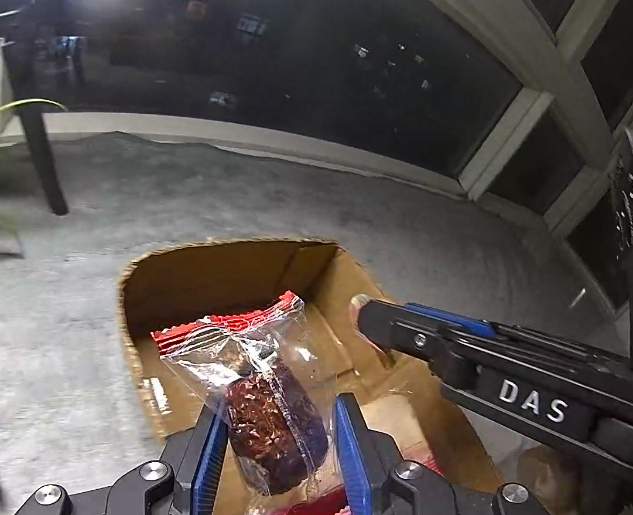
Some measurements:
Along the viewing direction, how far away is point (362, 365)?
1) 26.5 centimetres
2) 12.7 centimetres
1
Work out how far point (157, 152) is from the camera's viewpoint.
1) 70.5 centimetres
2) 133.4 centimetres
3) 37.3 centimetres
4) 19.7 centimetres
3
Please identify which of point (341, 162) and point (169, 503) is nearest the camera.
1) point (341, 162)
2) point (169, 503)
2
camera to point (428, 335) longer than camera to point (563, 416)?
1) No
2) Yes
2
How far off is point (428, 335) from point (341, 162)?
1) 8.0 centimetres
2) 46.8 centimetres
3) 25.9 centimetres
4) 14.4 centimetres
2
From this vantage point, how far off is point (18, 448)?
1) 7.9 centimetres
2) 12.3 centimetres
2
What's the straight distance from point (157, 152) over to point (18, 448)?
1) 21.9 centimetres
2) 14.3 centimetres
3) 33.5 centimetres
3
